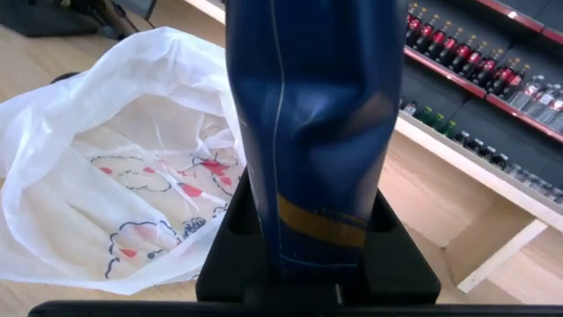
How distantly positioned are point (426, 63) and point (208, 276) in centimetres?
196.6

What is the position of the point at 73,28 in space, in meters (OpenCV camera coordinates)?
(-0.398, -0.250, 0.549)

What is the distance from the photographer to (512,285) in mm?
501

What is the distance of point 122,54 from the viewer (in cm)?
33.8

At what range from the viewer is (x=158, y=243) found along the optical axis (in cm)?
26.2

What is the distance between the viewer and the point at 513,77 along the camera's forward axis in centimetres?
159.2

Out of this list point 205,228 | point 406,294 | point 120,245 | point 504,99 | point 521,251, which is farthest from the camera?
point 504,99

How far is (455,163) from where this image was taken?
1.378 feet

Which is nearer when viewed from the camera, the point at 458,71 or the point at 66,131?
the point at 66,131

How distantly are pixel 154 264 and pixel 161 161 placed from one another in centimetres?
16.6

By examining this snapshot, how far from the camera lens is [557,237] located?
0.448 m

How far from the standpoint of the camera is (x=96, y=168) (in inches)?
11.88

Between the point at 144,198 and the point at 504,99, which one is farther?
the point at 504,99

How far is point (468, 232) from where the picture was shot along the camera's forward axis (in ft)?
1.674

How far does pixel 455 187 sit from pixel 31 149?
58.5 cm

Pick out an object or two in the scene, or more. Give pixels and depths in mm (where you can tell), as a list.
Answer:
- pouch (308, 106)
- bag (106, 176): 300 mm

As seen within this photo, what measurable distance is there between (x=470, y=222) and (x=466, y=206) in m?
0.031

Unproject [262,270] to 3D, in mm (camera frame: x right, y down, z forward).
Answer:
(-4, 27, 68)
